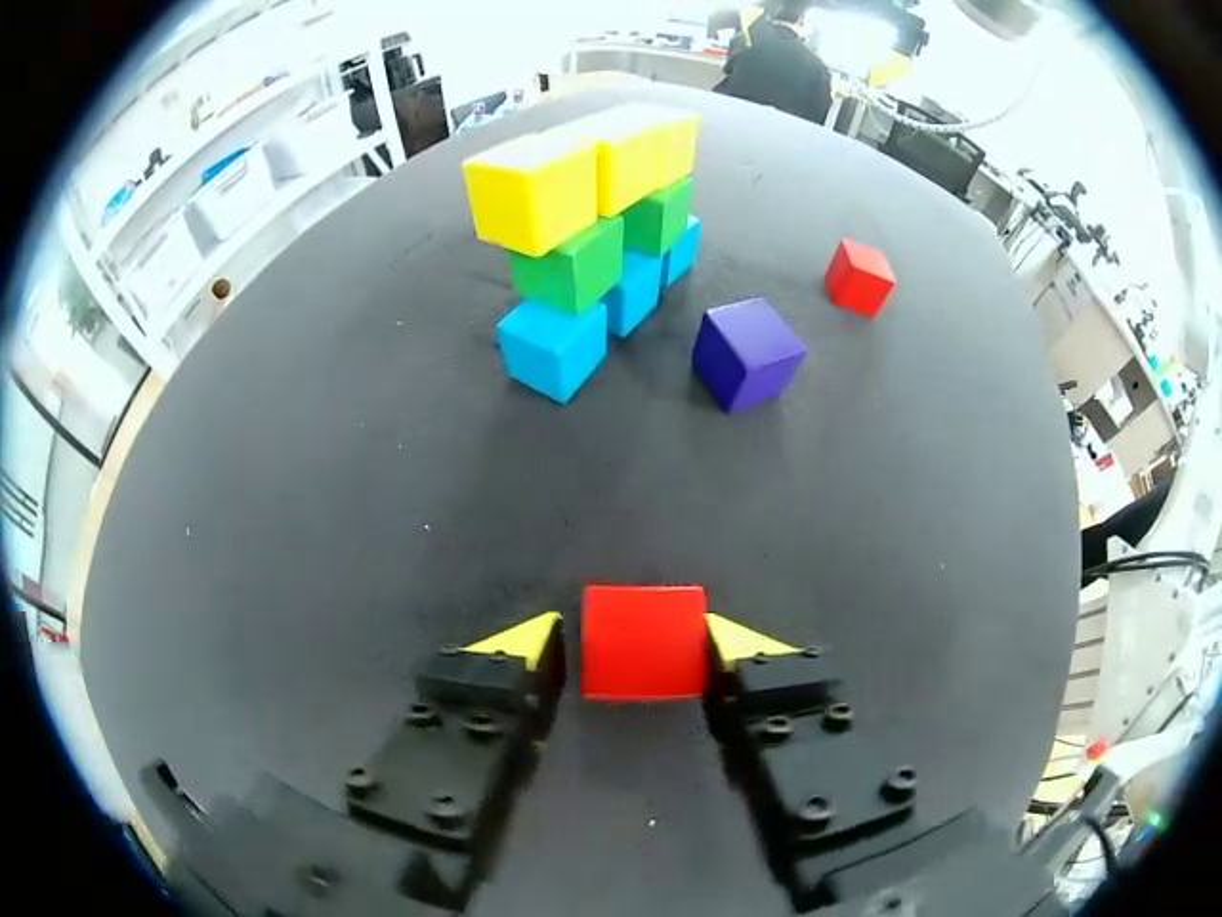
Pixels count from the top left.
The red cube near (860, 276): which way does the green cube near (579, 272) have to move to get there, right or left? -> right
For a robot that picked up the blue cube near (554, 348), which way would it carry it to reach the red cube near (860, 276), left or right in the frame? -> right
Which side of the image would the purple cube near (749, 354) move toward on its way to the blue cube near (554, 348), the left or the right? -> left
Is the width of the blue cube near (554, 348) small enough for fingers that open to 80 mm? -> Yes
